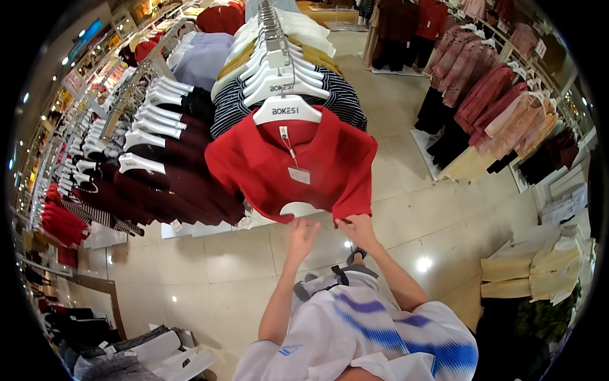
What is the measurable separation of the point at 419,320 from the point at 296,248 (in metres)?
0.325

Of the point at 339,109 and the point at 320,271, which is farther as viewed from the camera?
the point at 320,271

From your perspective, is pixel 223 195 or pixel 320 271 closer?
pixel 223 195

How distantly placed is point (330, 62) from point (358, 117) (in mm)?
242

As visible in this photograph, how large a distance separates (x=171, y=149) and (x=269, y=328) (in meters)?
0.513

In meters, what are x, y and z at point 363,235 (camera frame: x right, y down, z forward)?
(0.134, 0.100, 0.454)

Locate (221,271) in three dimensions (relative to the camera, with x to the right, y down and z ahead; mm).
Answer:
(-720, 642, 1402)

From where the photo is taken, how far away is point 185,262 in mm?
1395

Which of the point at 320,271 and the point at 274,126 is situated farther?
the point at 320,271

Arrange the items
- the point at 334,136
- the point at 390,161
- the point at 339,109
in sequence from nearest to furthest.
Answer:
the point at 334,136 → the point at 339,109 → the point at 390,161

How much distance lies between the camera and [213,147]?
392 mm

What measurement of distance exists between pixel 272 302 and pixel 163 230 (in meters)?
1.651

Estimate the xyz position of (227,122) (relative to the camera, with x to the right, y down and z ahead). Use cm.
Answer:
(-19.6, -17.3, 42.3)

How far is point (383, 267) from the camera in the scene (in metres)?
0.425

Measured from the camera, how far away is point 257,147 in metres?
0.388

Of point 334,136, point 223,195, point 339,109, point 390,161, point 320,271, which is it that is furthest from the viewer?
point 390,161

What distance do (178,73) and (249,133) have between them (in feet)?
2.084

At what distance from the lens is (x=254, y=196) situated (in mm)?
604

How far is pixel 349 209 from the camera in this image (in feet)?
1.626

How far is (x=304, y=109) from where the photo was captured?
340 mm

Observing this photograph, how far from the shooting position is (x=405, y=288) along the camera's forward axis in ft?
1.299

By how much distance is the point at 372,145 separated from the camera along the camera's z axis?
0.417 metres

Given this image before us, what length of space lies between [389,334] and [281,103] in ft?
1.383
